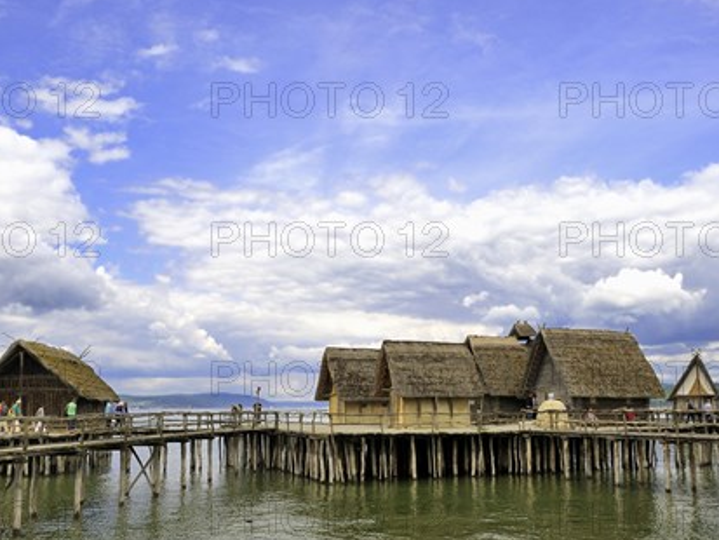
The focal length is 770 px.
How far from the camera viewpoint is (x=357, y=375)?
3963 centimetres

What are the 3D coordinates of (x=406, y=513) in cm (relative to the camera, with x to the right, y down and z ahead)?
(159, 819, 2575)

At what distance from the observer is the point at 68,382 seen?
3850cm

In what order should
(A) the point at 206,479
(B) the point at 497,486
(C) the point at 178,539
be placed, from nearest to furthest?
1. (C) the point at 178,539
2. (B) the point at 497,486
3. (A) the point at 206,479

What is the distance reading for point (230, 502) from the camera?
96.0ft

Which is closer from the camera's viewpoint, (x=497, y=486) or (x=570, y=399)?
(x=497, y=486)

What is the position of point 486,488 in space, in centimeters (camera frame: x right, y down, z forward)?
(513, 884, 3081)

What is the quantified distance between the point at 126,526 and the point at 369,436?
11630 millimetres

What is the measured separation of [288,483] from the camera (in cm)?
3419

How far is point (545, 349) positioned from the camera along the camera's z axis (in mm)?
40220

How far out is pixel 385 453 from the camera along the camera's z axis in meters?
33.6

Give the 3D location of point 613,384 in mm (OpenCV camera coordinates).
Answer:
(12927, 5823, 38752)

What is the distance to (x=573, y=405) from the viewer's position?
3767 cm

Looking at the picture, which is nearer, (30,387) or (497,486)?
(497,486)

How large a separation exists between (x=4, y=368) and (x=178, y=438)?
1347cm

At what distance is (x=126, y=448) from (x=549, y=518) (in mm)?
15138

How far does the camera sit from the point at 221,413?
119ft

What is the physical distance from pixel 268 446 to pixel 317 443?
7.28 metres

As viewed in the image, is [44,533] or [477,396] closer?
[44,533]

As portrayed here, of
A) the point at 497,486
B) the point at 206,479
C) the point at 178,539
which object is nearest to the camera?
the point at 178,539

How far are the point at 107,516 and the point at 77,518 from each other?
121 centimetres

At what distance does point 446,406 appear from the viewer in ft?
123

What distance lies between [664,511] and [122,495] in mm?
18775
